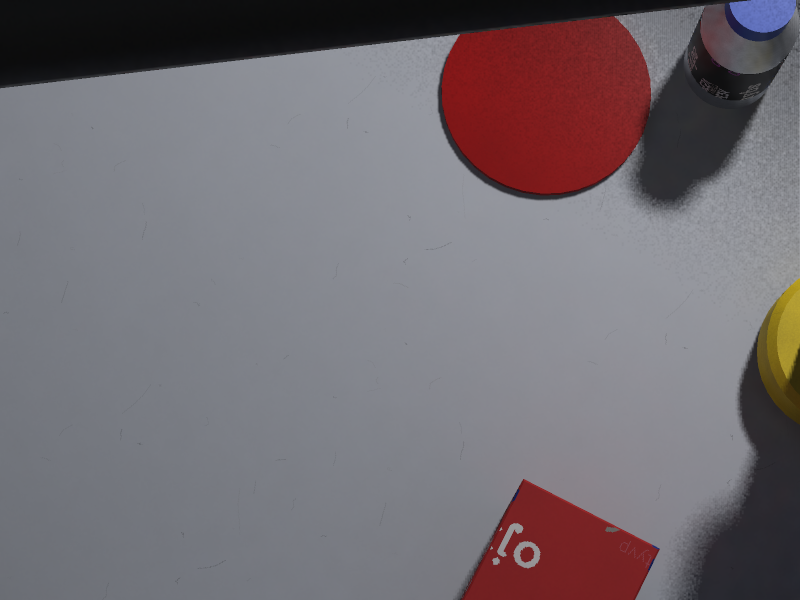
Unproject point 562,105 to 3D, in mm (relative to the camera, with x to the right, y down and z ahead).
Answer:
(79, -95, 1040)

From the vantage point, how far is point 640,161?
103.9 cm

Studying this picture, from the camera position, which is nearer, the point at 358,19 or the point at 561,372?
the point at 358,19

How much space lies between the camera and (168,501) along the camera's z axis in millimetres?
1007

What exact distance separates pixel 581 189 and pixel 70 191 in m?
0.25

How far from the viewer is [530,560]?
0.86 metres

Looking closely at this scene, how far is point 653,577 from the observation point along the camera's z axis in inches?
39.40

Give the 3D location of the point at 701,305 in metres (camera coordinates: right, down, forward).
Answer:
(0.145, 0.003, 1.026)

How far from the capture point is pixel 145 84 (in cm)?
104.5

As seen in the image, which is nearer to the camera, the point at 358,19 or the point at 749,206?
the point at 358,19

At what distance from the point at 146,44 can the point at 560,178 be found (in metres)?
0.58

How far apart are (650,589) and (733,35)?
260mm

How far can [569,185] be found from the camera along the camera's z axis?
1032 mm

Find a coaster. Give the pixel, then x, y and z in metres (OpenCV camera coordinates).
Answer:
(547, 103), at (0.072, -0.096, 1.040)

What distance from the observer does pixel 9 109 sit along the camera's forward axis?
1043 millimetres

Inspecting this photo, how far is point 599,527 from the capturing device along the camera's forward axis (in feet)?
2.85

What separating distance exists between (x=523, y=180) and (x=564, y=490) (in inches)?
5.94

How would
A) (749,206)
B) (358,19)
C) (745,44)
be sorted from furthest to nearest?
1. (749,206)
2. (745,44)
3. (358,19)
